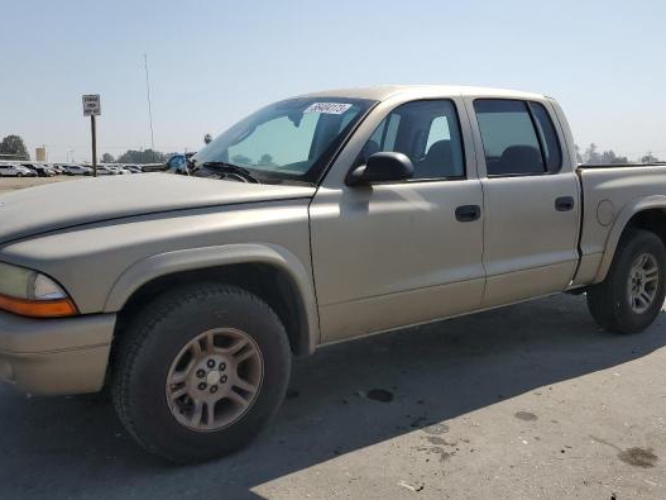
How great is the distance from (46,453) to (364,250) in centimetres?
186

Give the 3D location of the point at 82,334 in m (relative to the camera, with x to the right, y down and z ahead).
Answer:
(-1.03, 0.35, 2.62)

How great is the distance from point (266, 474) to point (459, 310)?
62.4 inches

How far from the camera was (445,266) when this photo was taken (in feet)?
12.1

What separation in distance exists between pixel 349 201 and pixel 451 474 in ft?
4.61

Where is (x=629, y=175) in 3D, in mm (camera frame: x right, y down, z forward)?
(2213, -556, 4779)

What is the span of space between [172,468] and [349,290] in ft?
3.98

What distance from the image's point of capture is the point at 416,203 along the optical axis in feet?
11.6

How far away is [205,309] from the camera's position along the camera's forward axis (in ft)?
9.38

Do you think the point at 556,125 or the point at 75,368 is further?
the point at 556,125

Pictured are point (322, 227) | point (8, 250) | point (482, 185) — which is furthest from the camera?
point (482, 185)

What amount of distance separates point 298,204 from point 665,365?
9.60ft

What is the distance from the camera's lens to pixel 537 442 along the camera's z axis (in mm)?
3272

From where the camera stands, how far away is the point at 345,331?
3.43m

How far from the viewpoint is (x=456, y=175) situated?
12.6 feet

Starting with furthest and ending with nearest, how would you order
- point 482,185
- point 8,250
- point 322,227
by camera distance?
1. point 482,185
2. point 322,227
3. point 8,250

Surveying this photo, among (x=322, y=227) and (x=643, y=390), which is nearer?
(x=322, y=227)

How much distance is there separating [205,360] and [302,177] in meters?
1.07

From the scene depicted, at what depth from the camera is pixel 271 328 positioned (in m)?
3.07

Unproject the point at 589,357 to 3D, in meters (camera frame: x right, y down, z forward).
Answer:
(1.82, 0.76, 4.57)

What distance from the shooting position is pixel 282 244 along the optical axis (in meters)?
3.08

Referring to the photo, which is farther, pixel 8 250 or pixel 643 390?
pixel 643 390

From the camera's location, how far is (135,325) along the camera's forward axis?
278cm
